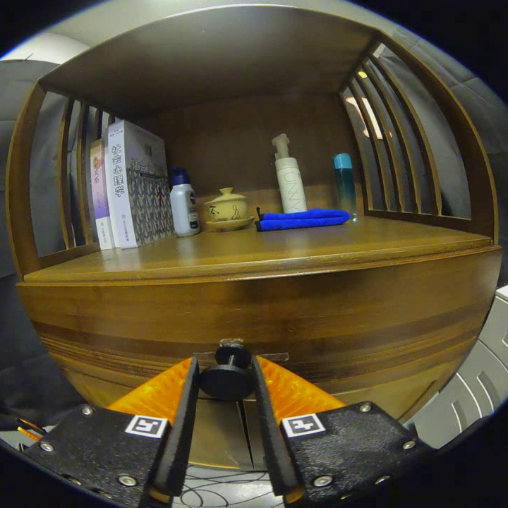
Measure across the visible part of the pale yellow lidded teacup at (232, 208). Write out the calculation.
Real size ≈ 7.7 cm
Edges: (204, 211), (249, 207)
Size in pixels = √((249 − 204)² + (211 − 207)²) = 45 px
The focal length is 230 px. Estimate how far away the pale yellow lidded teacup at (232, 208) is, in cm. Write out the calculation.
Distance = focal length × real size / size in pixels = 230 × 7.7 / 45 = 39.4 cm
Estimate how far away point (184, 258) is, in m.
0.201
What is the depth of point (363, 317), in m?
0.139
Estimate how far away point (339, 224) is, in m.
0.310
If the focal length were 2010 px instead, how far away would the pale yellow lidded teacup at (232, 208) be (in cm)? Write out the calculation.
Distance = focal length × real size / size in pixels = 2010 × 7.7 / 45 = 343.9 cm
